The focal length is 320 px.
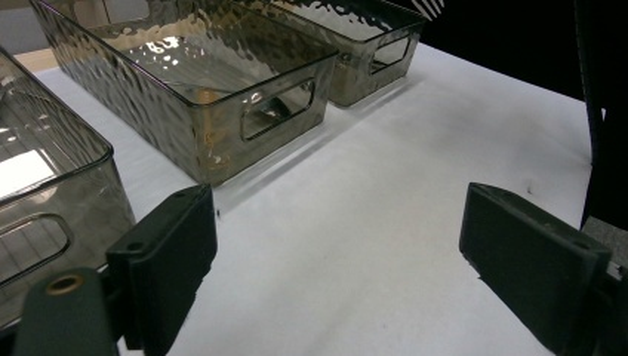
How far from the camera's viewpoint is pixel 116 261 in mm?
62

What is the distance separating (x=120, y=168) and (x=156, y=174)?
0.03 metres

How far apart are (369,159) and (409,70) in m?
0.22

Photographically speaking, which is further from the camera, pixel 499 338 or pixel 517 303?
pixel 499 338

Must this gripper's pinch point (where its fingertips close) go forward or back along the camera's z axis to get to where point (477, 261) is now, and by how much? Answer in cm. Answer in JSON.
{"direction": "back", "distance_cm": 2.2}

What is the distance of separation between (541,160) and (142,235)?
393mm

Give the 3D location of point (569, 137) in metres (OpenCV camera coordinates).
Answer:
(0.311, -0.051, 0.388)

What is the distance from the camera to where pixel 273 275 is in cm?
20.7

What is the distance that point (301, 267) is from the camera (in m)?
0.21

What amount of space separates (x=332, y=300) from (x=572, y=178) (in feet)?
0.96

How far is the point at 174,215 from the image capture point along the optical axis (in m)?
0.08

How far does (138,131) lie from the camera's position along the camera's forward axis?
0.28m

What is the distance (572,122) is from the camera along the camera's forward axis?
416mm

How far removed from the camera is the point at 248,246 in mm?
219

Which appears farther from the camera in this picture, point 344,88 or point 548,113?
point 548,113

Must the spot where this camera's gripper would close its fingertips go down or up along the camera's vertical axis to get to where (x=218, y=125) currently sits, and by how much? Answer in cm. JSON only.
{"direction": "up", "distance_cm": 4.3}

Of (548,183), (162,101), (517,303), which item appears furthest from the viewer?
(548,183)

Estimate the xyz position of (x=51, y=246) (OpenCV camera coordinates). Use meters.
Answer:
(-0.160, 0.042, 0.194)

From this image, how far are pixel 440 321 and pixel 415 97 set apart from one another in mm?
286

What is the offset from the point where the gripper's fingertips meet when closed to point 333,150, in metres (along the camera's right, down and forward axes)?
(0.010, -0.034, 0.193)

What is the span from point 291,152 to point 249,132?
0.146 ft

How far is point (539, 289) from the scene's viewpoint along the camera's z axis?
7.1cm

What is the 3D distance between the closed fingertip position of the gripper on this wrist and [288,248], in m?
0.12

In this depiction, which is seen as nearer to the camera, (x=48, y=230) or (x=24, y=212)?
(x=24, y=212)

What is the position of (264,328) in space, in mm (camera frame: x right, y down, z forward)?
(-28, 85, 182)

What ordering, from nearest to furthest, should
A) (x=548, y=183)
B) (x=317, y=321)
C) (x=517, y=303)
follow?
(x=517, y=303) → (x=317, y=321) → (x=548, y=183)

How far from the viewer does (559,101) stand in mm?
457
